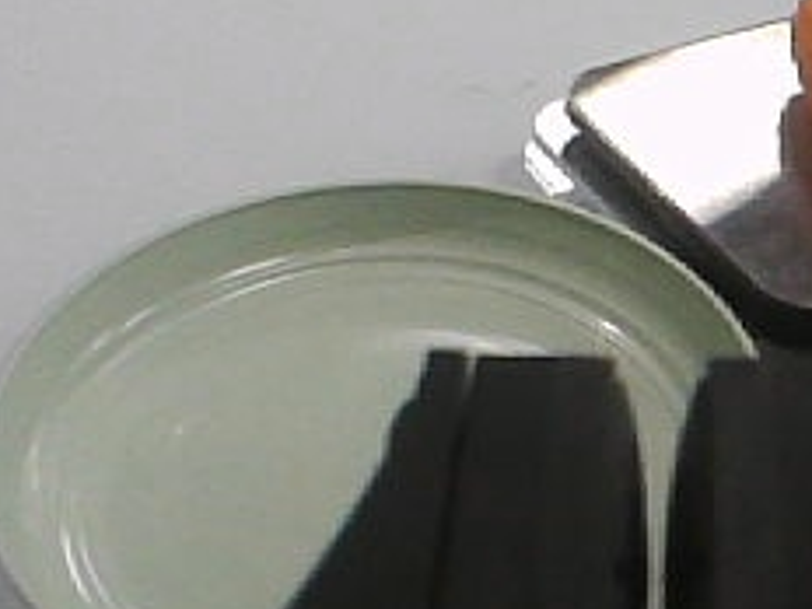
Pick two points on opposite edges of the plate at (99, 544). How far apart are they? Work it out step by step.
Real span ≈ 19.4 cm
Edges: (15, 581), (660, 252)
Span in pixels = √((660 - 15)² + (581 - 252)²) = 724 px
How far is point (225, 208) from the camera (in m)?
0.505
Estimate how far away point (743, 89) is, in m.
0.568
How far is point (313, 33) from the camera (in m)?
0.659
